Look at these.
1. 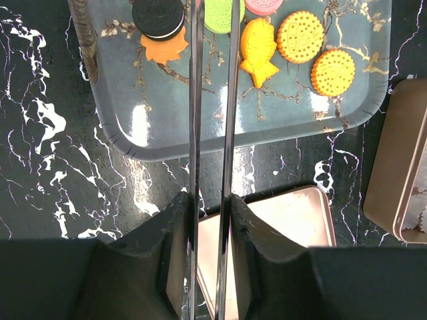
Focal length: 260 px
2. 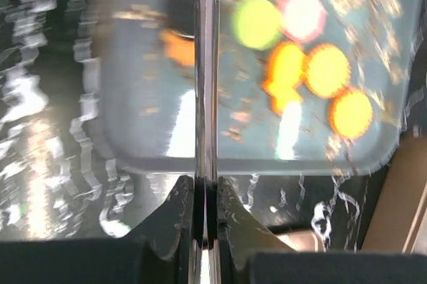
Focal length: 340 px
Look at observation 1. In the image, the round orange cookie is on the right.
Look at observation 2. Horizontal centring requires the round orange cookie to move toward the left.
